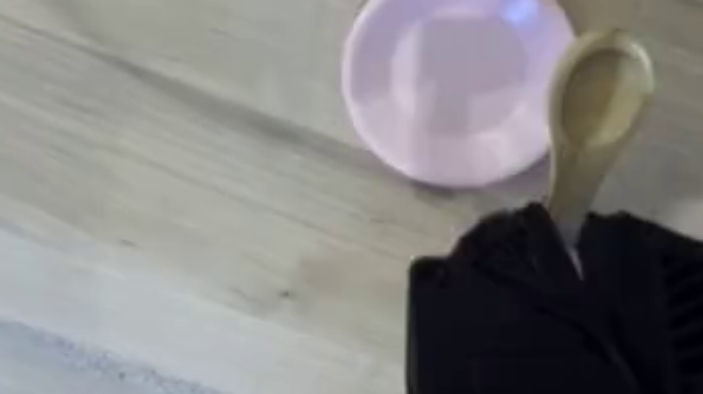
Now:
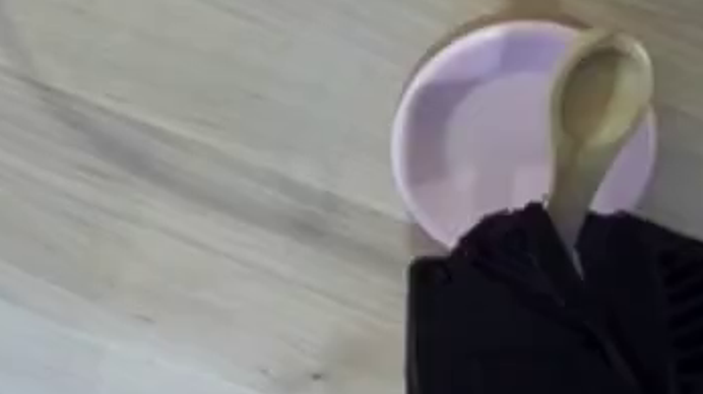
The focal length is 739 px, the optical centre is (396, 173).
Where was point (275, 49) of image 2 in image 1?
out of view
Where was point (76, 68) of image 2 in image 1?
[53, 8]
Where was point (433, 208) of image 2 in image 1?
[384, 133]
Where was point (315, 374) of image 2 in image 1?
[284, 292]
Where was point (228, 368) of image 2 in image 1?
[205, 288]
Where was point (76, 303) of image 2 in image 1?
[63, 229]
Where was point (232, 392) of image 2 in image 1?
[209, 311]
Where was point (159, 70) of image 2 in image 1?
[129, 9]
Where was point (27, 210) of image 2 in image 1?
[15, 142]
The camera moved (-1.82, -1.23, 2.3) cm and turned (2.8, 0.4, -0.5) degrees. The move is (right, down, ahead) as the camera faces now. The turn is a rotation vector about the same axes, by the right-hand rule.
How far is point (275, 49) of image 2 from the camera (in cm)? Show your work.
In image 1: out of view, so can't triangulate
Estimated depth: about 22.9 cm
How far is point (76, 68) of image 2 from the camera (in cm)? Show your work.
In image 1: (53, 8)
Lens distortion: small
With the camera's turn undone = (53, 8) rotated by (-2.8, -0.4, 0.5) degrees = (51, 42)
Shift in y = 42 - 68 = -26 px
Pixels from centre = 42 - 173 = -131 px
Depth = (focal length * move down - pixels from centre * move ahead) / shift = (739 * (-1.23) - (-131) * 2.3) / (-26) = (-908.97 - (-301.3)) / (-26) = -607.67 / (-26) = 23.4 cm
